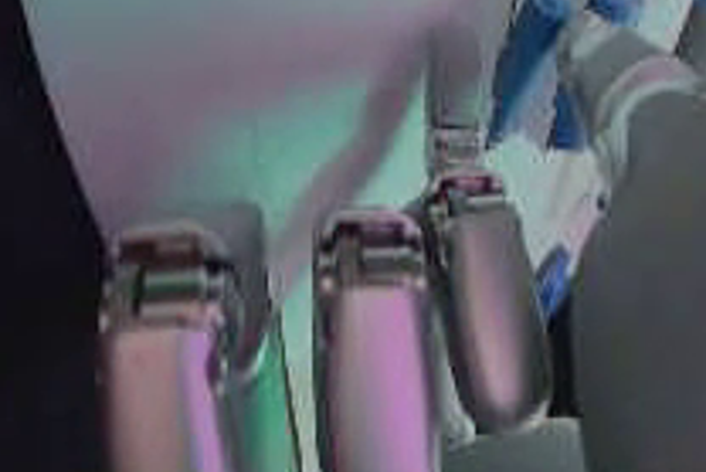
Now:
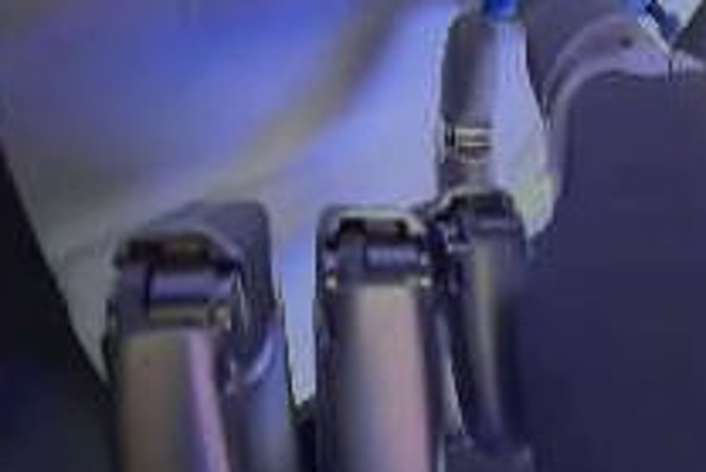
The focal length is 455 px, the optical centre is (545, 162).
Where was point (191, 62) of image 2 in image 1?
[282, 268]
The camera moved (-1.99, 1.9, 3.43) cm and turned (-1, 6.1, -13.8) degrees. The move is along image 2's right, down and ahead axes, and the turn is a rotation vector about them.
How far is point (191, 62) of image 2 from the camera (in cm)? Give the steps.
Match in image 1: (282, 268)
Lens distortion: too large to triangulate
Depth ≈ 7.7 cm
